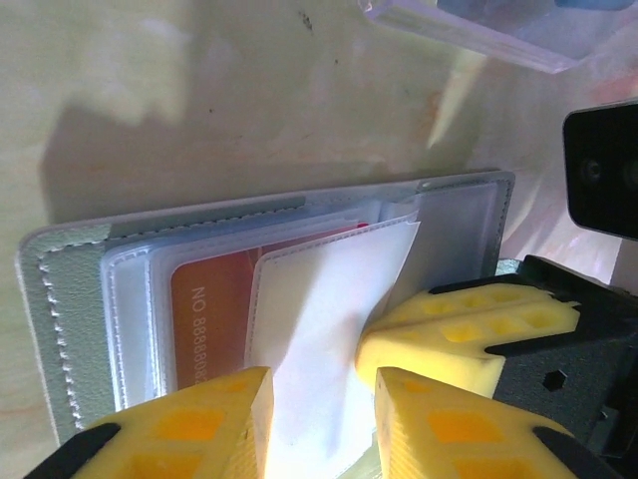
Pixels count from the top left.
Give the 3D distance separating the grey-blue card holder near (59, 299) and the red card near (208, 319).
1.1 in

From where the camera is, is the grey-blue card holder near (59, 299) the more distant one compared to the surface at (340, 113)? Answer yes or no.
no

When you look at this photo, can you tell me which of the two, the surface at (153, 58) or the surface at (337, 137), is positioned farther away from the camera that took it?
the surface at (337, 137)

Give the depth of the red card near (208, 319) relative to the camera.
3.2 in

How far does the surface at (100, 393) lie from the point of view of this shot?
3.3 in

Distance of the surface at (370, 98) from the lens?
4.0 in

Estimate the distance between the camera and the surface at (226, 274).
3.2 in

